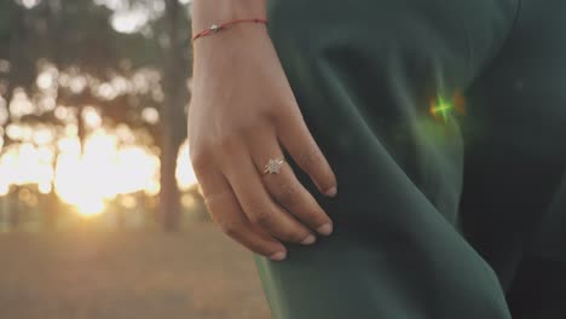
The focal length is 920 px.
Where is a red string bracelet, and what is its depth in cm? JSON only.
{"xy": [224, 27], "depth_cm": 66.0}
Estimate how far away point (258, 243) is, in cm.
64.3
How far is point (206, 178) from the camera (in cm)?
64.5
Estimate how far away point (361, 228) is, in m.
0.623
